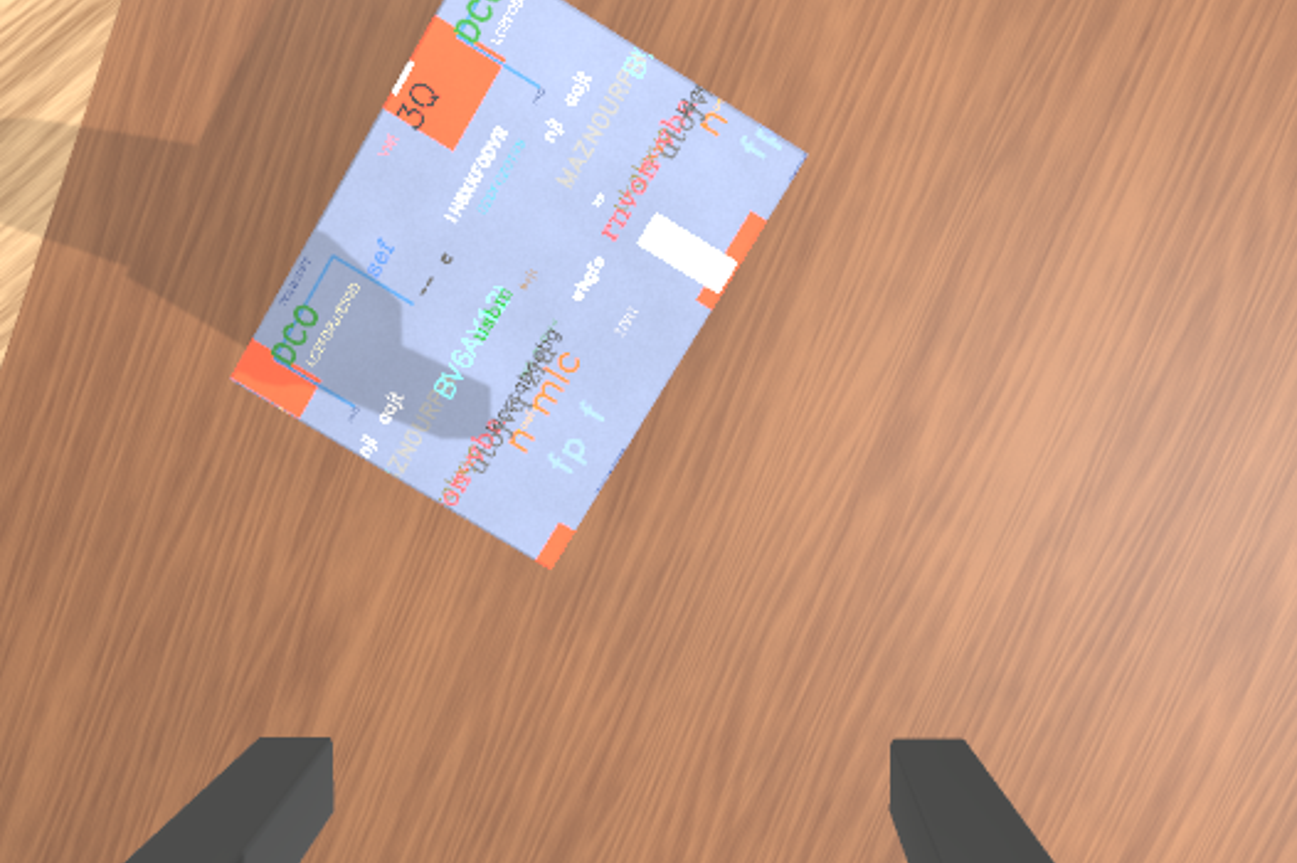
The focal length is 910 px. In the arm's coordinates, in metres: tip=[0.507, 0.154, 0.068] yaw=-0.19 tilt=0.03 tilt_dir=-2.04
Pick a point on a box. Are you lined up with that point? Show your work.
Box: pixel (516, 260)
Where the gripper would land: (660, 482)
Gap right in the picture: about -0.026 m
Gap up in the picture: about 0.061 m
Picture right, in the arm's axes = (cos(yaw), sin(yaw)) = (cos(-0.19), sin(-0.19)) = (0.982, -0.189)
Picture up, in the arm's axes = (-sin(yaw), cos(yaw)) = (0.189, 0.982)
Move = gap right * picture right + gap up * picture up = -0.026 * (0.982, -0.189) + 0.061 * (0.189, 0.982) = (-0.014, 0.065) m
Target = tip + move = (0.507, 0.154) + (-0.014, 0.065) = (0.493, 0.219) m
Length of the move = sqrt((-0.014)^2 + 0.065^2) = 0.066 m
Lined up (within 0.02 m)? 0.066 >= 0.02, so no
